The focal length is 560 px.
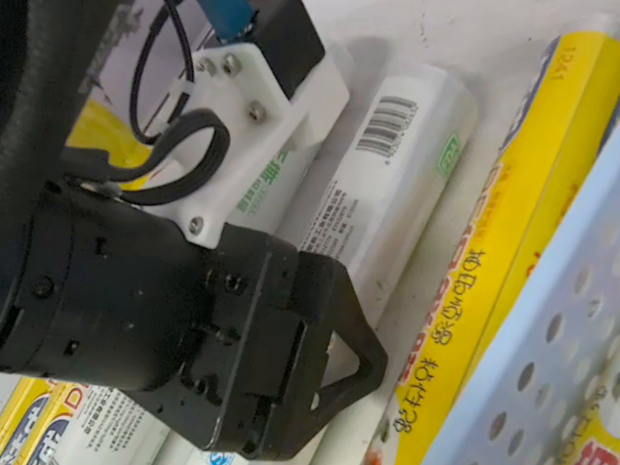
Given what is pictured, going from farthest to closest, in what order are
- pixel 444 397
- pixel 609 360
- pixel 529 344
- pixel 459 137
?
pixel 459 137 > pixel 444 397 > pixel 609 360 > pixel 529 344

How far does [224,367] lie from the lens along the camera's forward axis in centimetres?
17.8

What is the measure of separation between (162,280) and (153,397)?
0.043 meters

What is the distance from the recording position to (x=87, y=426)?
28.3cm

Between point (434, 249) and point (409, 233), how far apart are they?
0.016 metres

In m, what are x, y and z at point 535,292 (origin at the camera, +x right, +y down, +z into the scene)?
(0.058, 0.015, 0.146)

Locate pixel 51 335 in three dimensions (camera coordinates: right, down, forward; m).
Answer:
(-0.074, 0.028, 0.158)

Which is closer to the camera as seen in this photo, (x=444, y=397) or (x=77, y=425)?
(x=444, y=397)

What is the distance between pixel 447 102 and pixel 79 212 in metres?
0.174

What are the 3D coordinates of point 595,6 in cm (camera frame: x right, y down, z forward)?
(13.8, -9.9, 29.1)

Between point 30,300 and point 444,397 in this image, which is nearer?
point 30,300

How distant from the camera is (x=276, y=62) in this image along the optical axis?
223 mm

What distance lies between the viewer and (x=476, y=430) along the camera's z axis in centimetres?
13.9

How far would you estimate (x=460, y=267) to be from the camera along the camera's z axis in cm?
22.5

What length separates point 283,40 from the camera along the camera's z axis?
8.88 inches

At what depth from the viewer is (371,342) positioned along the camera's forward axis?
23.8 centimetres

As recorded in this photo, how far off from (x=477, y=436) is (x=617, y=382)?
0.181ft

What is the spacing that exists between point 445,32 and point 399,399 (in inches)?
8.41

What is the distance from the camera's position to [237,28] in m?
0.228

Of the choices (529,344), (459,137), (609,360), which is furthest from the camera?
(459,137)

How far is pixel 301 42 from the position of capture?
231mm

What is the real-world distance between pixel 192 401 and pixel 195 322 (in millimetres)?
25
